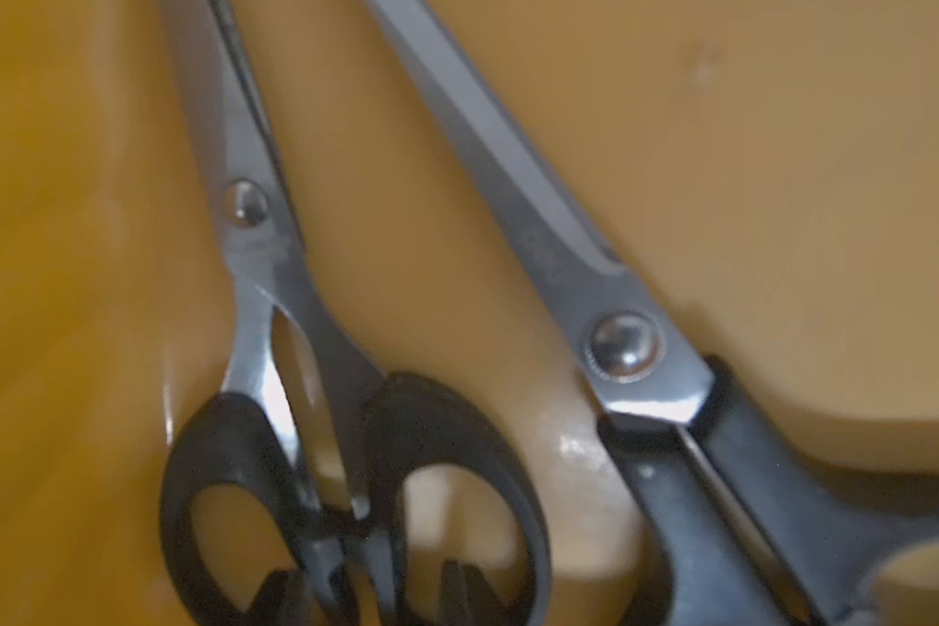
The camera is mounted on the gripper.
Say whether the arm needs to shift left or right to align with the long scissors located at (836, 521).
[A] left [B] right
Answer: [B]
